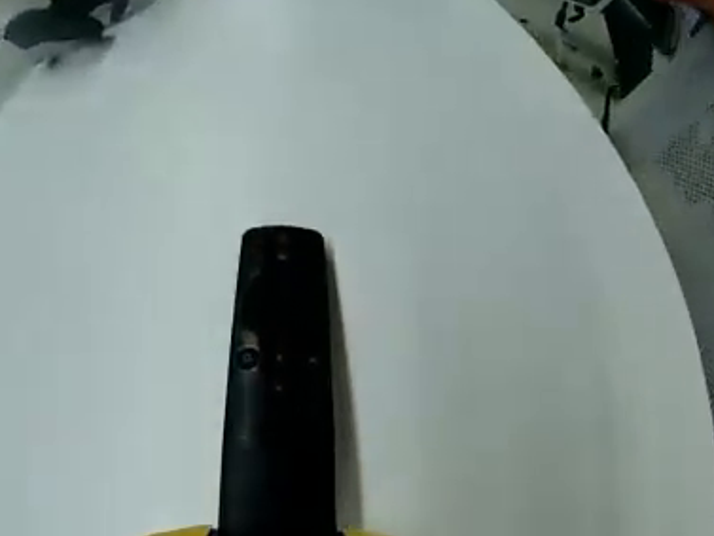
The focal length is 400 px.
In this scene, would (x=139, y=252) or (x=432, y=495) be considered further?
(x=139, y=252)

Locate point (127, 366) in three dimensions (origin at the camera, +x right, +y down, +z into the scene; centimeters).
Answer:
(-10.3, 4.3, 15.6)

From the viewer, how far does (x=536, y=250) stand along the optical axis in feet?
0.661

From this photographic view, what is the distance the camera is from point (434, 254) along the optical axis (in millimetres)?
195

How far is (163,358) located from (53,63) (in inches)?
15.56

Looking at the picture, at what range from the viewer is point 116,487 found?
0.128 m

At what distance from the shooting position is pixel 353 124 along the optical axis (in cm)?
24.0

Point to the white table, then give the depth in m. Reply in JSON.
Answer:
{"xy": [72, 260], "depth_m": 0.182}

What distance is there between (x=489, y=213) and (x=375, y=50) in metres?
0.173

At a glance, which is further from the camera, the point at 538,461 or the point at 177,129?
the point at 177,129

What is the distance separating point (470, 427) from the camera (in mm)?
155

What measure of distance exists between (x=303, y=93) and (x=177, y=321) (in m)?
0.174

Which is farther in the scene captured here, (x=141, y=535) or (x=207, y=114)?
(x=207, y=114)

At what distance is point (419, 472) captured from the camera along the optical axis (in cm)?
14.4

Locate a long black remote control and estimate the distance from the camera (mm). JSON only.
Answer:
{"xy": [275, 430], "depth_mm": 113}

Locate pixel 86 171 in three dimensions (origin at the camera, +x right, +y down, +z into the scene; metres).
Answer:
(-0.173, -0.071, 0.216)

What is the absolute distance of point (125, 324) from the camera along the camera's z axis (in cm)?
16.6

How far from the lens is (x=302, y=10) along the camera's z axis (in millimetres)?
333

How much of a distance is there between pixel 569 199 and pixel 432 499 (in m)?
0.187
